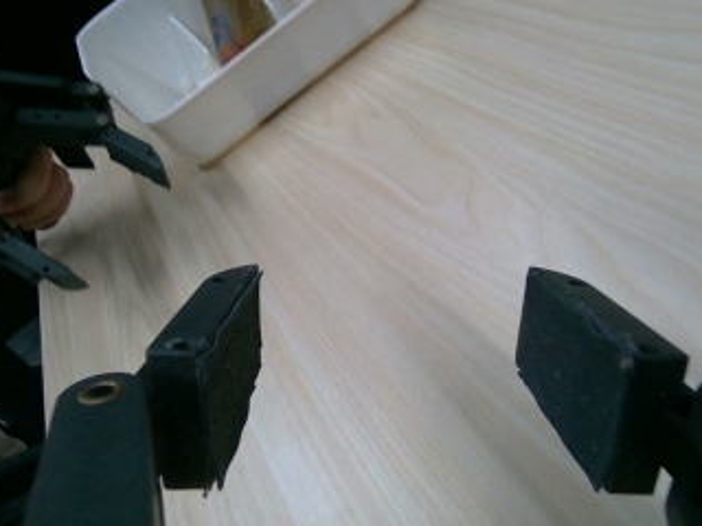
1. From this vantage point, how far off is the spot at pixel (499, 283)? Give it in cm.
18.8 centimetres
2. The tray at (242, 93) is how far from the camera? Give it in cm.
31.5 centimetres
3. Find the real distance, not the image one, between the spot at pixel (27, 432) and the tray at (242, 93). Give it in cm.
31.8 centimetres
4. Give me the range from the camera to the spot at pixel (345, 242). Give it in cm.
24.0 centimetres
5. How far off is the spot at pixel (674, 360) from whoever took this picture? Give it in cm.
6.7 centimetres
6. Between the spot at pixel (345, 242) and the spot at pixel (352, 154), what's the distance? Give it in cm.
6.5 centimetres
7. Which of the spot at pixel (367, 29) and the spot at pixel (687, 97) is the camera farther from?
The spot at pixel (367, 29)
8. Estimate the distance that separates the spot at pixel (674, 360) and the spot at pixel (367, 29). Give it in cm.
32.3 centimetres
